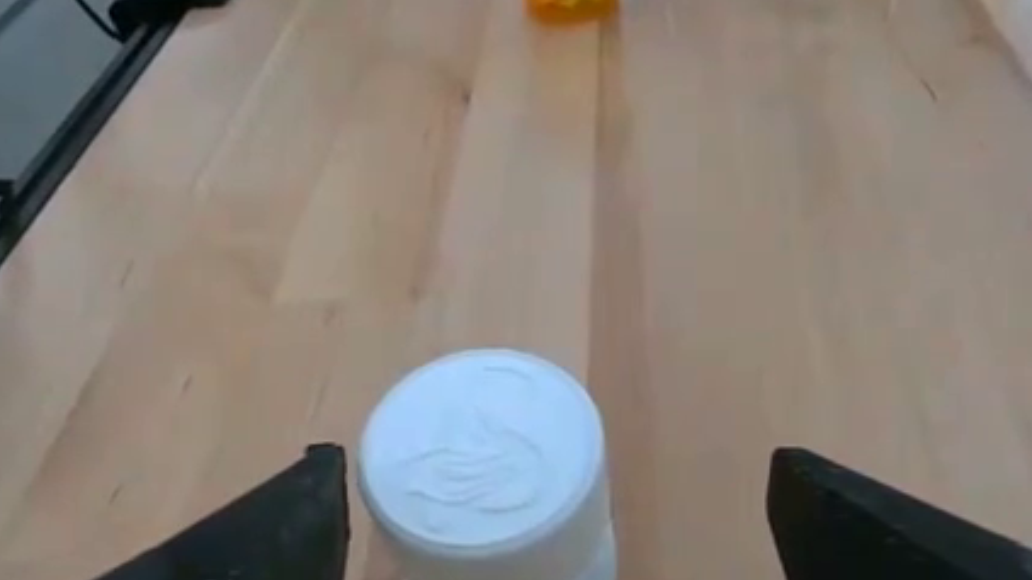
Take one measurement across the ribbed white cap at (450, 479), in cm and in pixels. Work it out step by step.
True span ≈ 3.1 cm
Edge pixels: (360, 479), (603, 479)
Apparent span = 603 - 360 = 243 px
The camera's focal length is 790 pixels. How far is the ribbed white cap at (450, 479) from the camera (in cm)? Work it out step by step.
Depth = focal length * true span / apparent span = 790 * 3.1 / 243 = 10.1 cm
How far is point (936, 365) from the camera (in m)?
0.184
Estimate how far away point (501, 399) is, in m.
0.107
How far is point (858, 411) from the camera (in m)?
0.178
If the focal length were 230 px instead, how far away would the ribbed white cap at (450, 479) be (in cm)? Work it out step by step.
Depth = focal length * true span / apparent span = 230 * 3.1 / 243 = 2.9 cm
